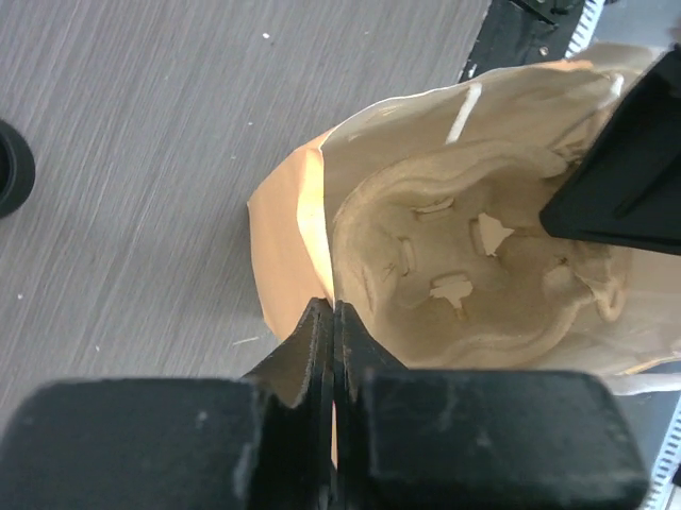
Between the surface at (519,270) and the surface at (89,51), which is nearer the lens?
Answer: the surface at (519,270)
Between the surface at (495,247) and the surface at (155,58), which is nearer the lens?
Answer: the surface at (495,247)
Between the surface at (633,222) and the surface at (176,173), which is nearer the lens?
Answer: the surface at (633,222)
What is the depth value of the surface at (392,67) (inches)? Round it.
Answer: approximately 16 in
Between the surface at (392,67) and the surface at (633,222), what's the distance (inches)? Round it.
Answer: approximately 13 in
